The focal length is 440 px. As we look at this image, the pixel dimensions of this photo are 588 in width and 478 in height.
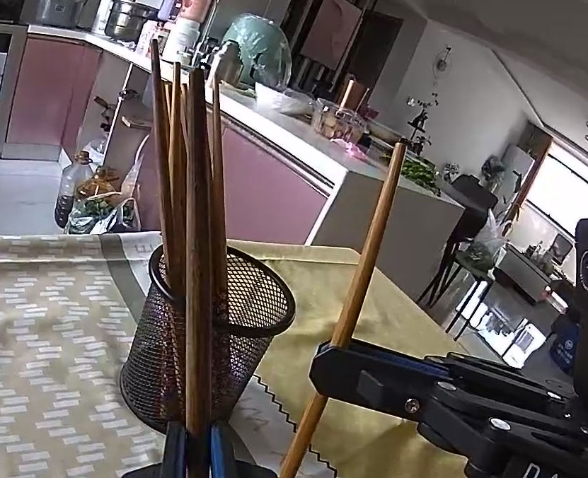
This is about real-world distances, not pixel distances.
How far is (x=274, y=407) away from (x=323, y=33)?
392.5cm

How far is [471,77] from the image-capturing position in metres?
5.034

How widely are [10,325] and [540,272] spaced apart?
5.037 metres

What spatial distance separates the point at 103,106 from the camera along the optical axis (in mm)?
1868

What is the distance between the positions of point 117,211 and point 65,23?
149.1 centimetres

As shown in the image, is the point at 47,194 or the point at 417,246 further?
the point at 47,194

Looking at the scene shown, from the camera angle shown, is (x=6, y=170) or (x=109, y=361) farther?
(x=6, y=170)

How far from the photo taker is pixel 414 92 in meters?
4.688

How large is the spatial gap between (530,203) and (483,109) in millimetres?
1709

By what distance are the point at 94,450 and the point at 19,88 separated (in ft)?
7.751

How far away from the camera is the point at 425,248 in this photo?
1278 mm

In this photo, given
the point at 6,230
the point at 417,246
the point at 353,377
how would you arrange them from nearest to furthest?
the point at 353,377 → the point at 417,246 → the point at 6,230

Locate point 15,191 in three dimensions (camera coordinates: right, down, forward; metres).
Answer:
(-1.324, -0.285, 1.808)

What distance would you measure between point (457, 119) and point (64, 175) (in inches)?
195.81

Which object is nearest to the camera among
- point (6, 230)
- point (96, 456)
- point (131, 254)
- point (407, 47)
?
point (96, 456)

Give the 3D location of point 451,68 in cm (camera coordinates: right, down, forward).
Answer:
(196.9, -209.2, 477.6)

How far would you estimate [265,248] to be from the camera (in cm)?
55.0

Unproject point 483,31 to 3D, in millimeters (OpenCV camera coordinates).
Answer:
(2110, -2257, 3964)

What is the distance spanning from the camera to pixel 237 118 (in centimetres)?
109.0

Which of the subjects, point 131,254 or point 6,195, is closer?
point 131,254

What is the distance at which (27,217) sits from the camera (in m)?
1.658

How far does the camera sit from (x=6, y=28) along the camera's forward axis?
1.698 meters

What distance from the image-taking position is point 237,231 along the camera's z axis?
1.095 meters
